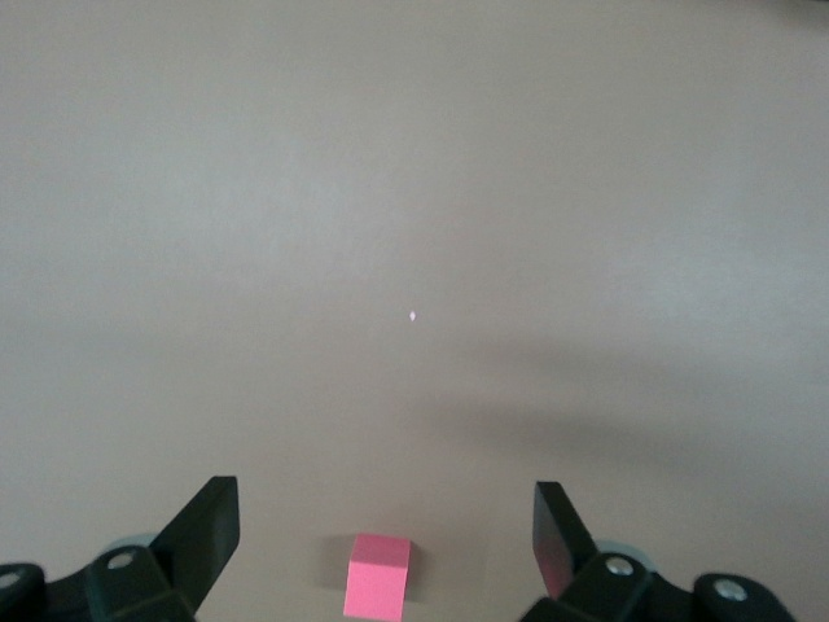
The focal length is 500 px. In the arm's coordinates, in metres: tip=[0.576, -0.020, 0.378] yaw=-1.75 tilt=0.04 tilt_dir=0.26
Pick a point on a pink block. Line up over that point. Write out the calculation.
Pink block: pixel (378, 566)
Where the gripper would land: (415, 354)
Error right in the picture ≈ -0.040 m
Error up in the picture ≈ -0.211 m
Picture right, in the arm's axes = (cos(yaw), sin(yaw)) = (cos(-1.75), sin(-1.75)) = (-0.178, -0.984)
Picture up, in the arm's axes = (-sin(yaw), cos(yaw)) = (0.984, -0.178)
Move = error right × picture right + error up × picture up = -0.040 × (-0.178, -0.984) + (-0.211) × (0.984, -0.178) = (-0.201, 0.077) m
New position = tip + move = (0.576, -0.020) + (-0.201, 0.077) = (0.375, 0.057) m
Distance to move = √((-0.201)² + 0.077²) = 0.215 m
Lined up already (within 0.02 m)? 0.215 ≥ 0.02, so no
